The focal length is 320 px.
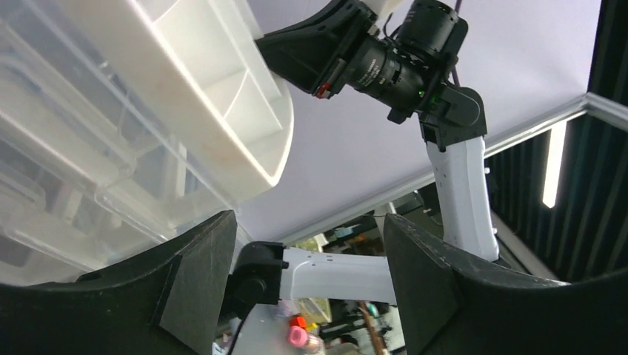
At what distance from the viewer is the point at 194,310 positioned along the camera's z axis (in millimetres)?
99

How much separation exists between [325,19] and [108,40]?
240 millimetres

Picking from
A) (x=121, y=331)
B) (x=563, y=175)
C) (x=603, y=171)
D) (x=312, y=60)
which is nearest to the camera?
(x=121, y=331)

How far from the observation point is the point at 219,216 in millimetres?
133

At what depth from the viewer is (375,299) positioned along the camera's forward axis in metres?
0.442

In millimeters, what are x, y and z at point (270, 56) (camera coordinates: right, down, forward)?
(-44, -124, 324)

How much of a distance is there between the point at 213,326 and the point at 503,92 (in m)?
0.846

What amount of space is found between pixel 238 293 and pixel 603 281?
1.396 ft

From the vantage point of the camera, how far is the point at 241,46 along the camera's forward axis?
279 millimetres

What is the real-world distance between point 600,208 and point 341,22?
3.442 m

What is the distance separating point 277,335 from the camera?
27.92 inches

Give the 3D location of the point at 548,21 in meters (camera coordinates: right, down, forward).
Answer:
(0.509, -0.340, 0.687)

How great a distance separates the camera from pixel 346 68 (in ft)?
1.063

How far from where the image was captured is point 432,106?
37.4cm

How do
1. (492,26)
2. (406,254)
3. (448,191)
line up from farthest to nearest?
(492,26), (448,191), (406,254)

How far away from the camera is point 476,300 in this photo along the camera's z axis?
0.216 ft

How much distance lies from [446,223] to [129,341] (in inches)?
17.45

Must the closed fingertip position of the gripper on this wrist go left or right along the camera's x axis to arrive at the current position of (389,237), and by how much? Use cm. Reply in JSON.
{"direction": "right", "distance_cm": 3.6}

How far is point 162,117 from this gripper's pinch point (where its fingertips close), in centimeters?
9.5

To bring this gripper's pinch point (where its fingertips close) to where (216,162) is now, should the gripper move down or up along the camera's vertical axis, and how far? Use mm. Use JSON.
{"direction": "up", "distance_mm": 29}

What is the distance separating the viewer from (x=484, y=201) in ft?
1.374

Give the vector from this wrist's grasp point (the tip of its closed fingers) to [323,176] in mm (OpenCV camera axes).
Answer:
(28, -23, 643)

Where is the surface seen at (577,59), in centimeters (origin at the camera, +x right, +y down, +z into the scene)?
(62.4, -28.2, 75.0)

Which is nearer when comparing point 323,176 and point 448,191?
point 448,191

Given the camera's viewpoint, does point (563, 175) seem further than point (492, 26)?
Yes

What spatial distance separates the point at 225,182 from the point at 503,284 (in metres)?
0.188

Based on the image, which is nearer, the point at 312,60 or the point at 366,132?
the point at 312,60
